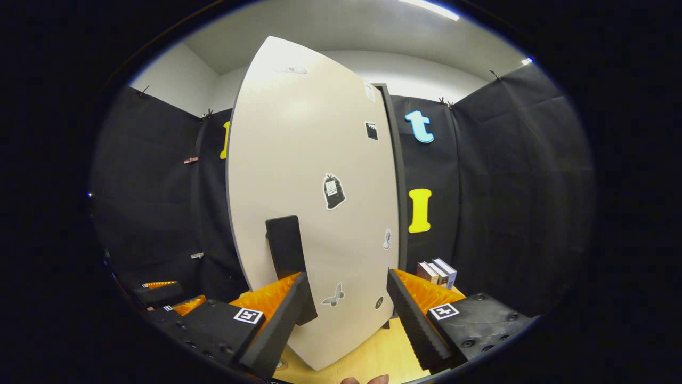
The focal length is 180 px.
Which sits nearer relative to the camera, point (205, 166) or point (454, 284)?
point (205, 166)

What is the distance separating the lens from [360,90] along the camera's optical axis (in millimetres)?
302

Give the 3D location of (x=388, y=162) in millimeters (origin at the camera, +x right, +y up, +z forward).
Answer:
(106, 84, 365)

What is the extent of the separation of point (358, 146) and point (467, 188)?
106.2 cm

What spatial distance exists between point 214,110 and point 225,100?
0.111 meters

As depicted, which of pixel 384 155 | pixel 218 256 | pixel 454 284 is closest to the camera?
pixel 384 155

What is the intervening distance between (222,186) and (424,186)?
1250mm

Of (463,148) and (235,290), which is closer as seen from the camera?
(235,290)

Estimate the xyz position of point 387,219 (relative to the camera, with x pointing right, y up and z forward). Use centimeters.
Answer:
(9.7, -5.6, 34.6)

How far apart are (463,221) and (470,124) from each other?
30.39 inches

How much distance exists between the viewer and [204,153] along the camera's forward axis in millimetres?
793

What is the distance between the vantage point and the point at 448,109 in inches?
39.71

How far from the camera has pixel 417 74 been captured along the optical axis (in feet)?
3.378

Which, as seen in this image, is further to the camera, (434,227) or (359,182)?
(434,227)

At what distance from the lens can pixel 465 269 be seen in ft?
2.844

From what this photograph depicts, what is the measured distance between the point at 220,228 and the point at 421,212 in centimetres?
124.9

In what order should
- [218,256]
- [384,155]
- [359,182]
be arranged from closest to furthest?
1. [359,182]
2. [384,155]
3. [218,256]

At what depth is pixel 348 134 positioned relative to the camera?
0.255 metres

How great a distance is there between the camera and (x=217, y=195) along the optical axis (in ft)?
2.711

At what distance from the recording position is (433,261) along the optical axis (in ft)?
2.035

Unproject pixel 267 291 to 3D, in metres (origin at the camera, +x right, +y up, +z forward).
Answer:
(-0.054, -0.079, 0.099)

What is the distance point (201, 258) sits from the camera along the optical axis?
0.741 meters

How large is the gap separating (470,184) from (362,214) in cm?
104.5
